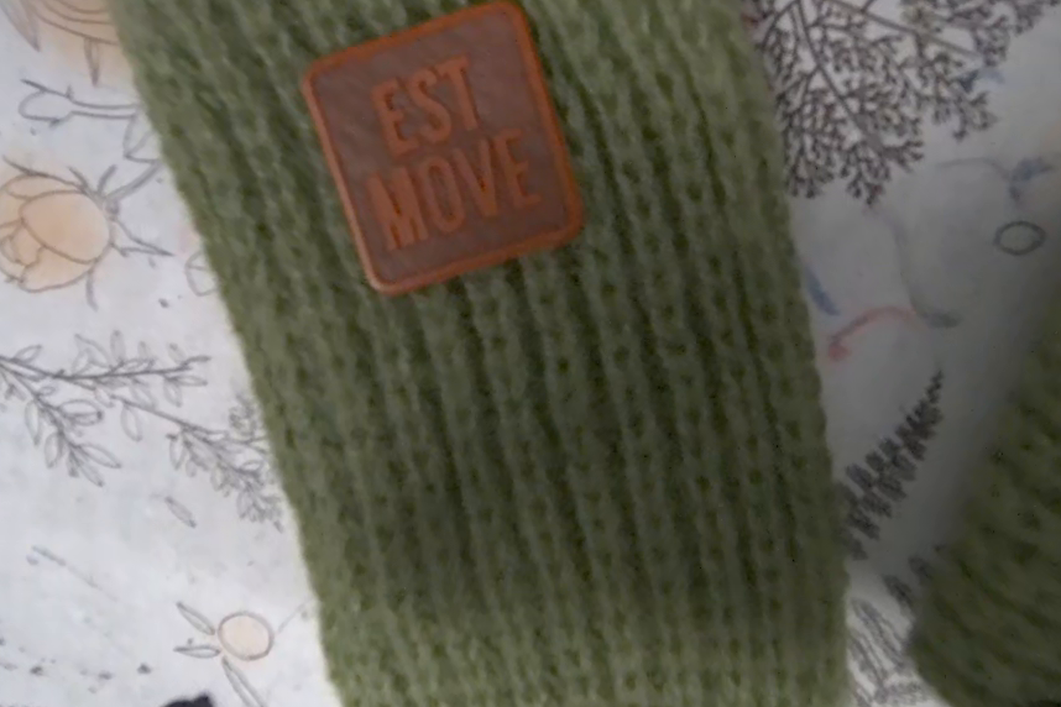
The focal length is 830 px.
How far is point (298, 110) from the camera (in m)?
0.105
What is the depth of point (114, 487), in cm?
13.1
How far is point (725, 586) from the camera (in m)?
0.114
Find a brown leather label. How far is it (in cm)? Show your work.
Location: (430, 101)
Opposite edges: (338, 185), (555, 112)
Apparent size = √((555 − 338)² + (185 − 112)²) = 229 px
True size ≈ 2.9 cm
Depth = focal length × true size / apparent size = 830 × 2.9 / 229 = 10.5 cm
